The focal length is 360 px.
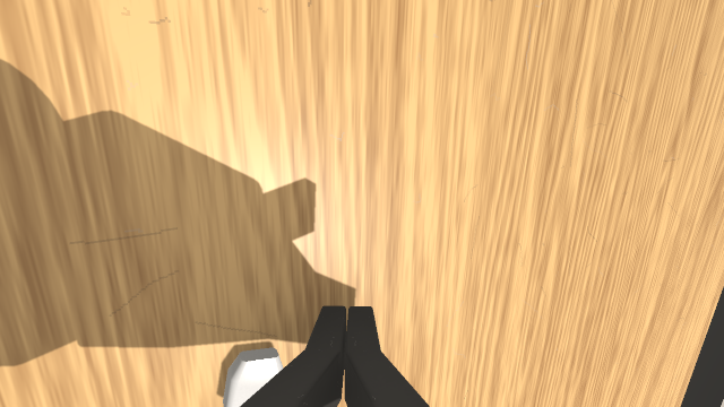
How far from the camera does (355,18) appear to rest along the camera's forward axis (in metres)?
0.107

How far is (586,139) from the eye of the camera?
18.0cm

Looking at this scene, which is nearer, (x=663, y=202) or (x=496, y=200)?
(x=496, y=200)

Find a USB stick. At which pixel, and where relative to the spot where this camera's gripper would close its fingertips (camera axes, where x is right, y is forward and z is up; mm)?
[250, 374], offset (-30, -17, -9)

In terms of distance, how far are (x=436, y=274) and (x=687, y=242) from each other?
0.851 feet

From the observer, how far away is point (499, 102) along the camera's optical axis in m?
0.144

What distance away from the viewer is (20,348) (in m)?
0.089

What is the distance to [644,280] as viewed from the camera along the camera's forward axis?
262 millimetres

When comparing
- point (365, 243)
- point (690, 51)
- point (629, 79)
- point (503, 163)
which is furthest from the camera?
point (690, 51)

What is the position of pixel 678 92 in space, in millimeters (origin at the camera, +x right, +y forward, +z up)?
(187, 212, 66)

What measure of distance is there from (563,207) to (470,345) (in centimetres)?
8.6

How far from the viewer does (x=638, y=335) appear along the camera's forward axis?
28.6 cm

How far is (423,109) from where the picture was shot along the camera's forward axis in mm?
128

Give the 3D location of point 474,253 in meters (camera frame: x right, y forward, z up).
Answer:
(0.051, 0.162, -0.023)

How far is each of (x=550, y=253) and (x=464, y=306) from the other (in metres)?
0.062

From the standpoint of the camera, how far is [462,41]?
128mm

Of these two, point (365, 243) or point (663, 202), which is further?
point (663, 202)

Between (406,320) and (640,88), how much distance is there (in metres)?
0.176
